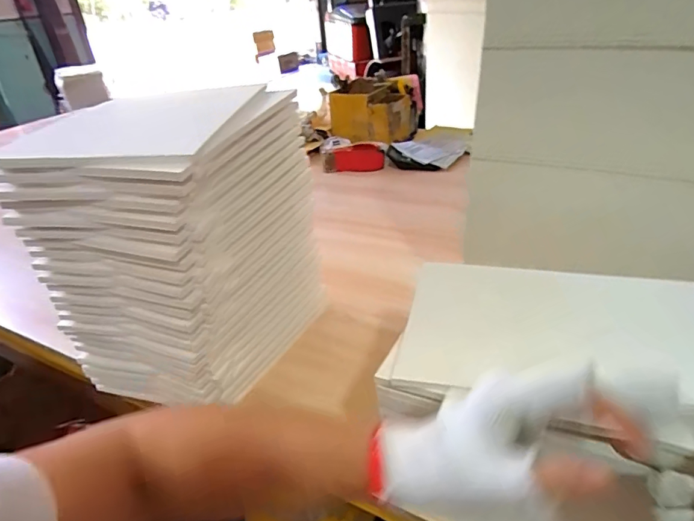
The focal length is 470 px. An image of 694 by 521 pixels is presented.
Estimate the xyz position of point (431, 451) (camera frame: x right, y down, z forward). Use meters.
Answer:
(0.049, 0.111, 0.270)

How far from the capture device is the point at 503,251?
583mm

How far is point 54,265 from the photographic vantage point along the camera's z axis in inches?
18.40

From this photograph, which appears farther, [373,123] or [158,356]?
[373,123]

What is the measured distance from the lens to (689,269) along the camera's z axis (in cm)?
48.4

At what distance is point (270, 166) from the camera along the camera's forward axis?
52.9 cm

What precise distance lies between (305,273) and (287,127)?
0.202 metres

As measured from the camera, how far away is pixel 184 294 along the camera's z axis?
16.94 inches

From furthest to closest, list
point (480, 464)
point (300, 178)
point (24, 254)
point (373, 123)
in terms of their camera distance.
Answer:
point (373, 123), point (24, 254), point (300, 178), point (480, 464)

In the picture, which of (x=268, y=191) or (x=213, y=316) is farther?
(x=268, y=191)

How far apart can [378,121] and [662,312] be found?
3.314 ft

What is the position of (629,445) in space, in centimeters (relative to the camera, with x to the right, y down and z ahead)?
(18.8, 12.3, 31.0)

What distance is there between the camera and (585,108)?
0.483m

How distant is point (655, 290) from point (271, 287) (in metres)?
0.415

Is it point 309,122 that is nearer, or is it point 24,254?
point 24,254

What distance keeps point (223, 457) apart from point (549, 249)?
433mm

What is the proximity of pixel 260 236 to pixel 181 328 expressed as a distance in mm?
139

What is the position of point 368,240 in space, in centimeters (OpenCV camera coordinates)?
(4.1, -3.8, 90.0)

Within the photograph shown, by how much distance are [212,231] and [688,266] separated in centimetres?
48.5

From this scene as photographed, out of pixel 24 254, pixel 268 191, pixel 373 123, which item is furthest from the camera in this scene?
pixel 373 123

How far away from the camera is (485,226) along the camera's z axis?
0.582 m

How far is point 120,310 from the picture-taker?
1.582ft

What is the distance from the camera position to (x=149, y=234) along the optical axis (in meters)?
0.404
